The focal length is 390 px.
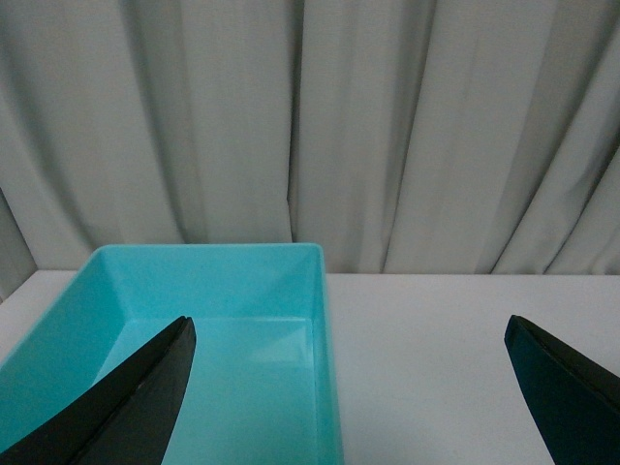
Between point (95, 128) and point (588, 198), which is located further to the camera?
point (588, 198)

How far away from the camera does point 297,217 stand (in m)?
0.49

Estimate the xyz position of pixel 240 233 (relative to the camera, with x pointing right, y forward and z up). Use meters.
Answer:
(-0.088, 0.494, 0.005)

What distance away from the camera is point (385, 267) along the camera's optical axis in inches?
21.08

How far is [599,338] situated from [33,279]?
71.6 centimetres

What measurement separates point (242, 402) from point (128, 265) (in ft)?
0.62

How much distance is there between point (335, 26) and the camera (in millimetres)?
357

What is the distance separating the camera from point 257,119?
1.336ft

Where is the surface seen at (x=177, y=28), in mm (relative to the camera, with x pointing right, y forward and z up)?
(-128, 373, 204)

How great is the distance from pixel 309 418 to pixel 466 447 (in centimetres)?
13.8

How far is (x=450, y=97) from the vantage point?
1.284 ft

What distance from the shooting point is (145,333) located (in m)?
0.44

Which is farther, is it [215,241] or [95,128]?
[215,241]

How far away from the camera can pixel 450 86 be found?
385mm

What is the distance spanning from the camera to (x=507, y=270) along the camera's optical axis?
542 mm

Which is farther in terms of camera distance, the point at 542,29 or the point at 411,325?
the point at 411,325

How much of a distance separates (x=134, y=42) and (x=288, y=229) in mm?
256

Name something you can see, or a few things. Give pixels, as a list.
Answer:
- turquoise rectangular plastic bin [208,250]
